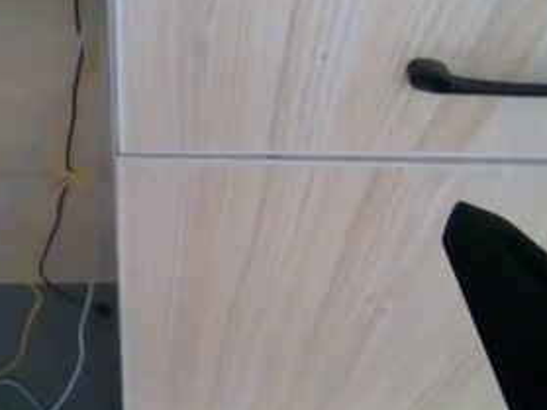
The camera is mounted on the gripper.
How much further away from here is point <40, 273> than the drawer handle near <526, 89>?
(A) 80.2 centimetres
(B) 118.1 centimetres
(A) 80.2 centimetres
How far is point <442, 6> from me, looking through this camera?
(A) 20.6 centimetres
(B) 36.4 centimetres
(B) 36.4 centimetres
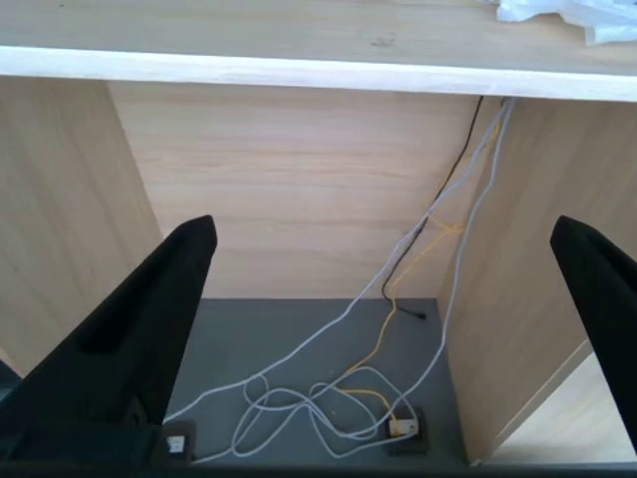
How much further away from here is the grey floor near <263, 331> than point <121, 157>?
(A) 57.2 centimetres
(B) 104.3 centimetres
(C) 31.4 centimetres
(C) 31.4 centimetres
How far is point <90, 299> from me, looking through this camera?
(A) 42.2 centimetres
(B) 80.6 centimetres
(C) 293.7 centimetres
(D) 153.9 centimetres
(B) 80.6 centimetres
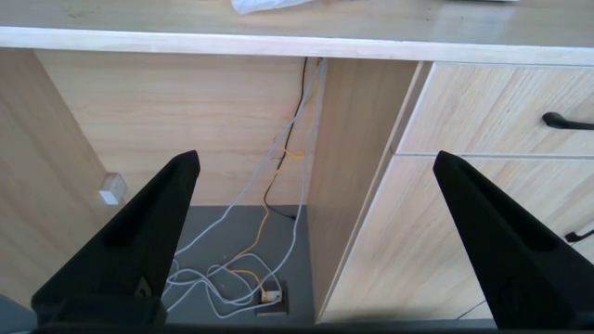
How much further away from here is the floor near <213, 252> than point <330, 40>?
(A) 260.2 centimetres
(B) 177.9 centimetres
(C) 83.2 centimetres
(D) 121.7 centimetres
(C) 83.2 centimetres
How far is point <332, 276> from me, looking through this camera?
(A) 22.2 centimetres
(B) 40.5 centimetres
(C) 73.8 centimetres
(D) 134.7 centimetres
(C) 73.8 centimetres
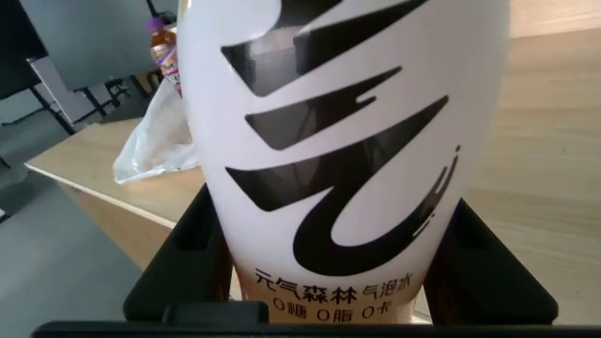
How much further away from here is point <532, 80> than the bottle near <343, 140>?
(A) 33.3 centimetres
(B) 51.6 centimetres
(C) 21.4 centimetres
(D) 13.8 centimetres
(A) 33.3 centimetres
How far is point <523, 218> from me, looking through this camera?
(A) 25.2 centimetres
(B) 51.1 centimetres
(C) 6.1 centimetres
(D) 12.4 centimetres
(A) 25.2 centimetres
